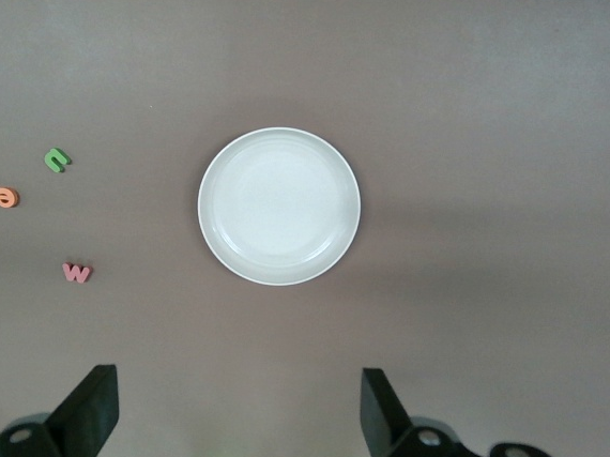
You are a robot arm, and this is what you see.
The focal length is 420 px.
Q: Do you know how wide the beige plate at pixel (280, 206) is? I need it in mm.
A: Roughly 200 millimetres.
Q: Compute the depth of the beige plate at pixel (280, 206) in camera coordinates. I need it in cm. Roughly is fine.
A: Approximately 53 centimetres.
